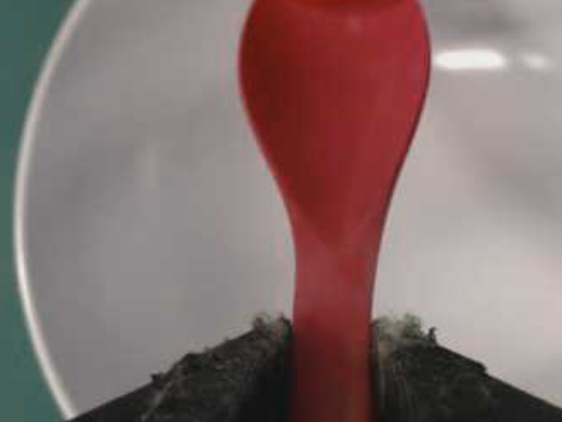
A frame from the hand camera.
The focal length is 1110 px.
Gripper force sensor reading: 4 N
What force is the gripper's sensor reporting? The gripper's force sensor is reporting 4 N.
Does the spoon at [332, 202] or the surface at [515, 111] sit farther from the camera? the surface at [515, 111]
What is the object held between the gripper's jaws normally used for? Scooping or eating food
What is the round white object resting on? A green surface
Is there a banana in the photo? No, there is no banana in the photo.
